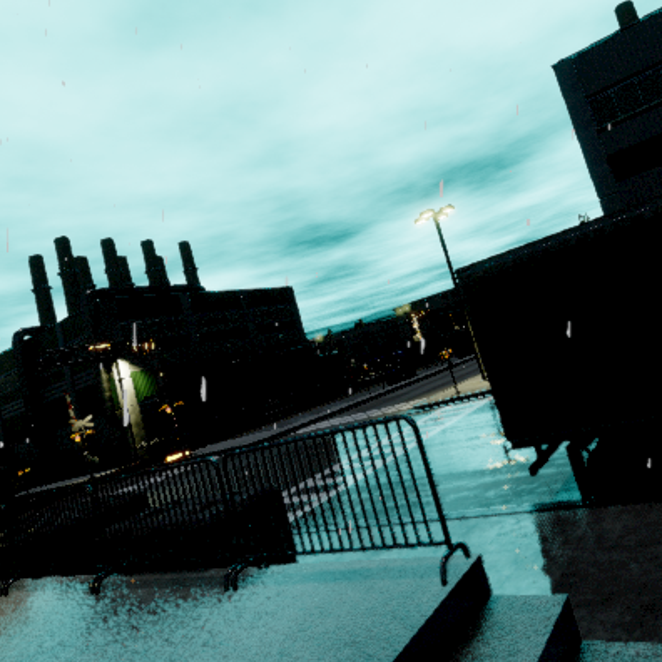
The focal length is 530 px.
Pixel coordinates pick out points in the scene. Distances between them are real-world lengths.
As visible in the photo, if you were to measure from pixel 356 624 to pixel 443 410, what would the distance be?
22.0 metres

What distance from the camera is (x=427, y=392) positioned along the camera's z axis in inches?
1443

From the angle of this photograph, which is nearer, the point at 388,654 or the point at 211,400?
the point at 388,654

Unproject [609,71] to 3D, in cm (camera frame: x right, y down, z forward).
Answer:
(1398, -1299, 2414)

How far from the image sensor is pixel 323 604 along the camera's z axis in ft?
11.8

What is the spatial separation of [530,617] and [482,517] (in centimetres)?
556

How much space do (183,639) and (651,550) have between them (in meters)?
4.77

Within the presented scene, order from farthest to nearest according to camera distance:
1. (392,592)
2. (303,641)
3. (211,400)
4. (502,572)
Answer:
(211,400), (502,572), (392,592), (303,641)

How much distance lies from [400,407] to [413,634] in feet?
97.1

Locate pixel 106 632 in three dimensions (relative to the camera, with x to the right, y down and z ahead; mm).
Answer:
(-1626, 2229, 4477)

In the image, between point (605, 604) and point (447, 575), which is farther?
point (605, 604)

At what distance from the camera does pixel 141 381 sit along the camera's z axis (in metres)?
52.1

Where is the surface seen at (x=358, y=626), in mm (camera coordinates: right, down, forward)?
(187, 1631, 3148)

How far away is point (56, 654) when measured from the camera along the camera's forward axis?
4.38 m

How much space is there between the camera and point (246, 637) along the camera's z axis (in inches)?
138

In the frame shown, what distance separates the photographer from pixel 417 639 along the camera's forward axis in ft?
9.34

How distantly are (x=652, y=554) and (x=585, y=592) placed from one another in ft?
3.09

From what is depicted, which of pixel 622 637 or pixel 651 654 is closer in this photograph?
pixel 651 654

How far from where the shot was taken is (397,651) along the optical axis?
2750 mm

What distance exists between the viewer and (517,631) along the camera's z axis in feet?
9.90

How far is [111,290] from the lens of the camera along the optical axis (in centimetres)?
5289

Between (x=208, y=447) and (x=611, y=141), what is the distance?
35008 millimetres

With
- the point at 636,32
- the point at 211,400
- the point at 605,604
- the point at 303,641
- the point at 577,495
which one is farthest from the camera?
the point at 211,400
